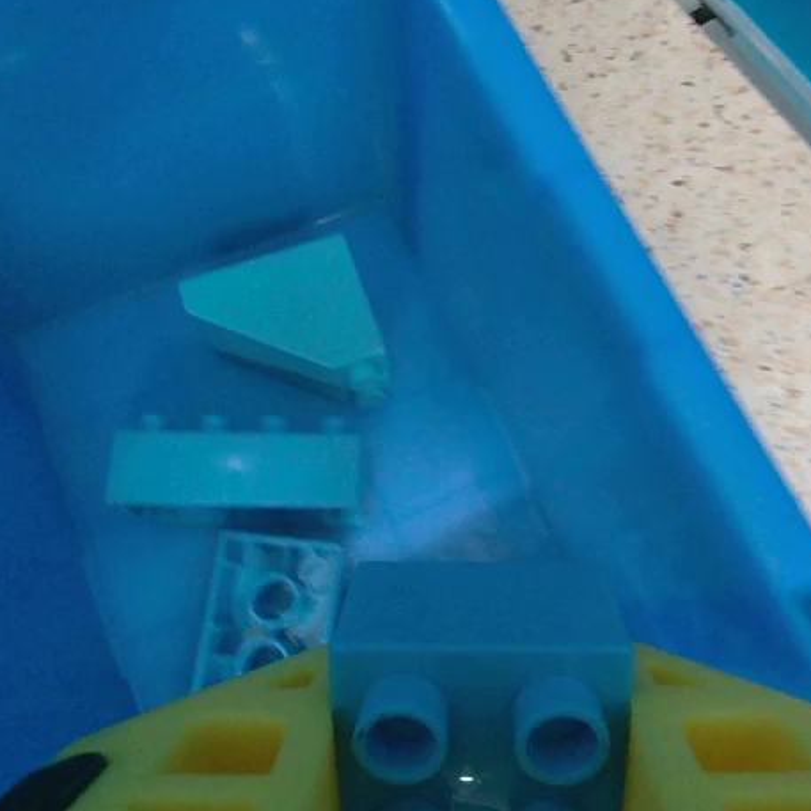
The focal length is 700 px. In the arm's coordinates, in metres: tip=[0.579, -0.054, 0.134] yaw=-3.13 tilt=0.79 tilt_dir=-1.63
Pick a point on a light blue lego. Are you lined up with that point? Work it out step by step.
Light blue lego: pixel (478, 637)
Where the gripper would land, going straight down: (481, 680)
Gap right in the image ~ -0.002 m
Gap up in the image ~ 0.004 m
Image right, in the arm's axes = (cos(yaw), sin(yaw)) = (cos(-3.13), sin(-3.13)) = (-1.000, -0.012)
Image up, in the arm's axes = (-sin(yaw), cos(yaw)) = (0.012, -1.000)
Move = gap right * image right + gap up * image up = -0.002 * (-1.000, -0.012) + 0.004 * (0.012, -1.000) = (0.002, -0.004) m
Goal = tip + move = (0.579, -0.054) + (0.002, -0.004) = (0.581, -0.058) m
Distance to move = sqrt(0.002**2 + (-0.004)**2) = 0.004 m
Lined up (within 0.02 m)? 0.004 < 0.02, so yes
